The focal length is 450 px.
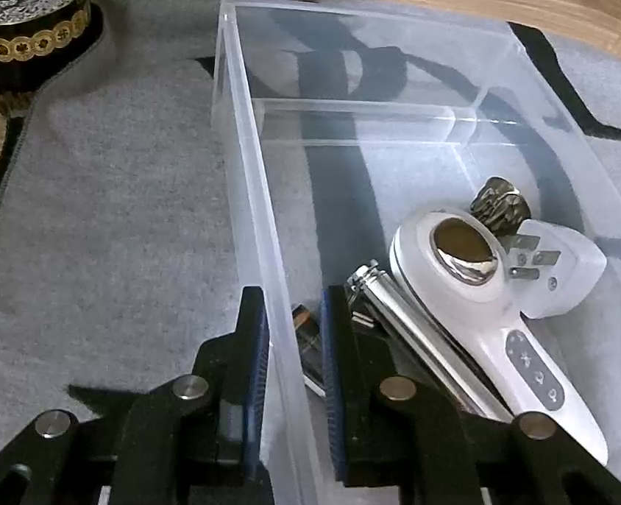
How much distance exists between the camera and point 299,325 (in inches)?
6.66

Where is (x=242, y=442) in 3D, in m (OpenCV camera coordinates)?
(-0.011, 0.033, 0.074)

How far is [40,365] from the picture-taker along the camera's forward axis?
0.150 meters

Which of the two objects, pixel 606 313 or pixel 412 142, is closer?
pixel 606 313

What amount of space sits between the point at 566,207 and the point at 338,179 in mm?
116

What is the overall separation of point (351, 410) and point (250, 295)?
46 millimetres

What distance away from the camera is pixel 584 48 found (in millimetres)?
371

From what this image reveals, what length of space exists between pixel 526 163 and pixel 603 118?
202mm

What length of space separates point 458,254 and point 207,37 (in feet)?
0.650

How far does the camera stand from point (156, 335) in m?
0.170

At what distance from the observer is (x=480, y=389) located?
165 millimetres

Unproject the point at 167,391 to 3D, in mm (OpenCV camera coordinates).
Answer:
(-27, 27, 81)

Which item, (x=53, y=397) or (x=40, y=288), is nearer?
(x=53, y=397)

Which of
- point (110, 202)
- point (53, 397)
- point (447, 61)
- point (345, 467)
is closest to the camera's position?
point (345, 467)

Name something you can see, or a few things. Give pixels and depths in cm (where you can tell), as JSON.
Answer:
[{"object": "clear plastic bin", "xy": [254, 183]}, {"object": "white plug adapter", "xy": [563, 268], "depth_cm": 16.9}]

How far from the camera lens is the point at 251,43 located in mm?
187

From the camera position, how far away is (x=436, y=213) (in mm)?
180

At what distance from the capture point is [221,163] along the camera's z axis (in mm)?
219
